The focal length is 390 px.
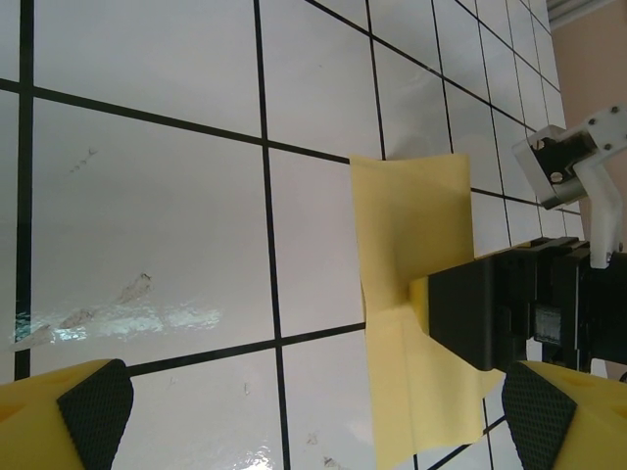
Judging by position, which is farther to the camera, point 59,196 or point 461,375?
point 461,375

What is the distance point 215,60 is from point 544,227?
1.455 ft

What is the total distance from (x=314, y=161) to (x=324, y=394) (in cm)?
12.6

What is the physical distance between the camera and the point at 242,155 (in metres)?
0.188

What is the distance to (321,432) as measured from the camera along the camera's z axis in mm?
195

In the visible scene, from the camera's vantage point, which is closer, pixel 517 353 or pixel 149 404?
pixel 149 404

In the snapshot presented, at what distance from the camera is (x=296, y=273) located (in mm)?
200

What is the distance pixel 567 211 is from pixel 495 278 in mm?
452

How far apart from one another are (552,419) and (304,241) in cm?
14.4

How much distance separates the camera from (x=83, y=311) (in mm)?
133

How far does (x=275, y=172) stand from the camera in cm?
20.0

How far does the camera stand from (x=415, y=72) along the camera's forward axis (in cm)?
31.3

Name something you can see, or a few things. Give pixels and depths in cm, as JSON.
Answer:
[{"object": "sheet", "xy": [411, 225], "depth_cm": 27.7}]

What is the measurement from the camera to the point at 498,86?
0.433 metres

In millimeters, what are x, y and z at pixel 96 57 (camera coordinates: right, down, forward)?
(-83, -70, 148)

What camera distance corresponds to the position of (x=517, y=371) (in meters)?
0.088

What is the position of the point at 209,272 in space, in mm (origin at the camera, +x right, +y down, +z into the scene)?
(-44, 15, 167)
